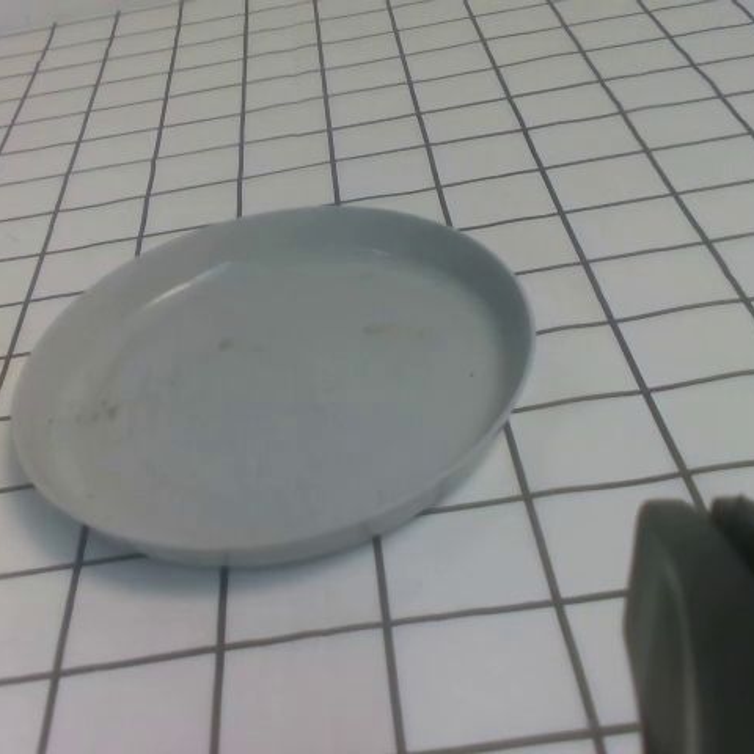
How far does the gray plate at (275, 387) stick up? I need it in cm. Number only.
1.8
